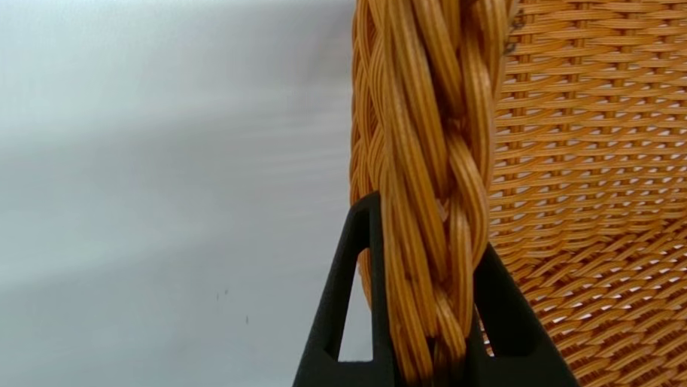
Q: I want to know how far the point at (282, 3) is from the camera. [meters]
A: Around 0.216 m.
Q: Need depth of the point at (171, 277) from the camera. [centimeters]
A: It's roughly 22.1 cm from the lens.
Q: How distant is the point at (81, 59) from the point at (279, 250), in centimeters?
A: I get 11.2 cm.
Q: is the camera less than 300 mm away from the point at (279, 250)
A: Yes.
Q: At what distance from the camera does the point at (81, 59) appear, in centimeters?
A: Close to 19.4 cm.
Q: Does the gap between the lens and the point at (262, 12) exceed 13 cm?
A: Yes.
